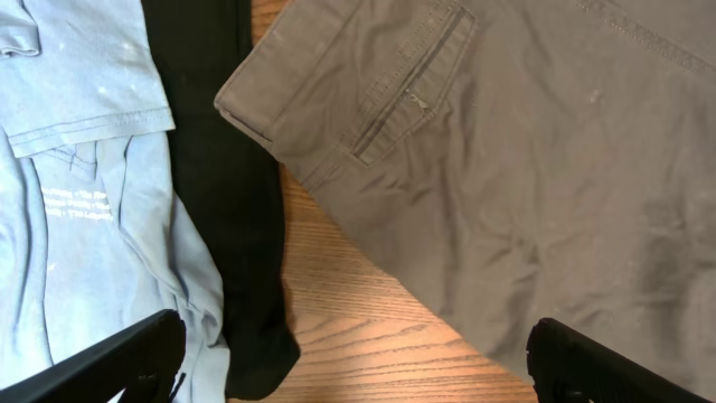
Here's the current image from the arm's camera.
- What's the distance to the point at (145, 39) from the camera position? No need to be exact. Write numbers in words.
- Two hundred fifty-three millimetres
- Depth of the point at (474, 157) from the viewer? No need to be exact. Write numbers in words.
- Two hundred eighty-six millimetres
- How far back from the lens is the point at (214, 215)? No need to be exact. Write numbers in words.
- Two hundred eighty-eight millimetres
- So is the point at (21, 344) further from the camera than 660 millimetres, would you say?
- No
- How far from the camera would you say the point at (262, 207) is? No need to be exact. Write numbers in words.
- Two hundred ninety millimetres
